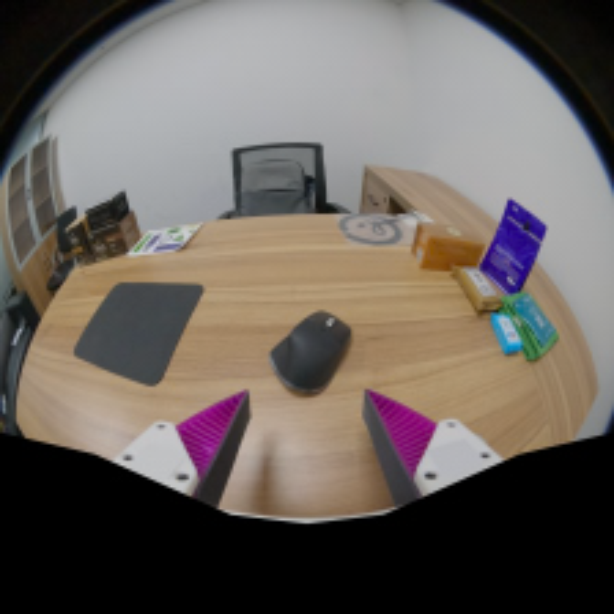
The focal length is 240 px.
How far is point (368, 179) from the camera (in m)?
1.142
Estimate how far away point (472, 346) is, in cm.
30.7
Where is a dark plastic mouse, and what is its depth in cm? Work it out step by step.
Position in the image: (313, 349)
Endpoints: (291, 330), (333, 373)
Span in the image = √((333 - 291)² + (373 - 330)²) = 60 px
Actual span ≈ 7.0 cm
Depth = focal length × actual span / span in the image = 240 × 7.0 / 60 = 28.0 cm
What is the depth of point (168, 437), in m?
0.082
